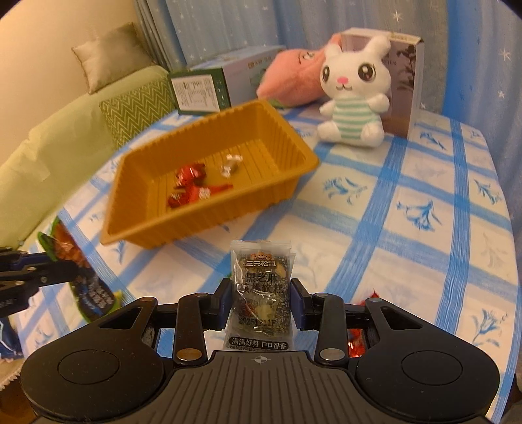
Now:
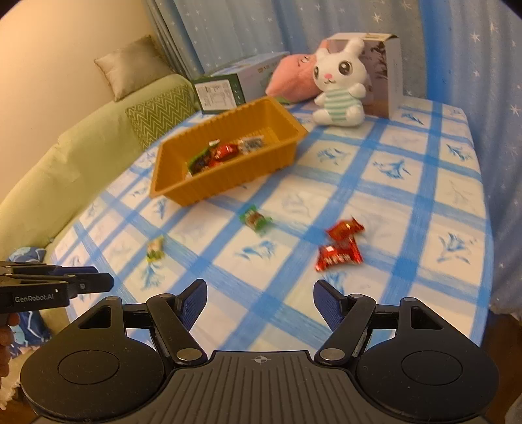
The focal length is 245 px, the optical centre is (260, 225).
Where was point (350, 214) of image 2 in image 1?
[371, 285]
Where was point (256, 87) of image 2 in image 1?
[245, 86]
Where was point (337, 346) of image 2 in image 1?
on the gripper
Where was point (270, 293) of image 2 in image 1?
hidden
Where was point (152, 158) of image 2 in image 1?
[115, 171]
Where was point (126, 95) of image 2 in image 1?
[102, 87]
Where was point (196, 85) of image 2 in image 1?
[173, 80]
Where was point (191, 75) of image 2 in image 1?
[173, 67]
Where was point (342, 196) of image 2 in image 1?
[360, 256]
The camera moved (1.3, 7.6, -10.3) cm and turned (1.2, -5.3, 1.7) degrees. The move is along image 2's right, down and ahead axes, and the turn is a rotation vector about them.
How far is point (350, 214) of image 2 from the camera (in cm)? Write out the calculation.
Match in image 1: (371, 285)
Lens distortion: too large to triangulate
Estimated depth ≈ 31.5 cm
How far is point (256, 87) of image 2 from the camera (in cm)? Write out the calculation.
Match in image 1: (245, 86)
Lens distortion: too large to triangulate
Estimated depth ≈ 60.2 cm
